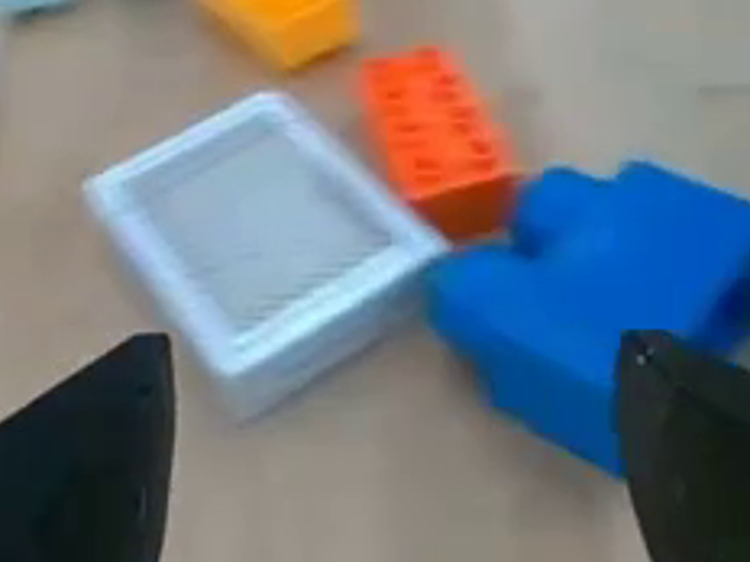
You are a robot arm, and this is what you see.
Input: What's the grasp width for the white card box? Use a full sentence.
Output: Side to side, the width of the white card box is about 6.9 cm.
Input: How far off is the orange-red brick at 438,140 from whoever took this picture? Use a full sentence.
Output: Seen from the camera, the orange-red brick at 438,140 lies at a depth of 29.2 cm.
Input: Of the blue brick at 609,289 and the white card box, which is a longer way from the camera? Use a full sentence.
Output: Of the blue brick at 609,289 and the white card box, the more distant from the viewpoint is the white card box.
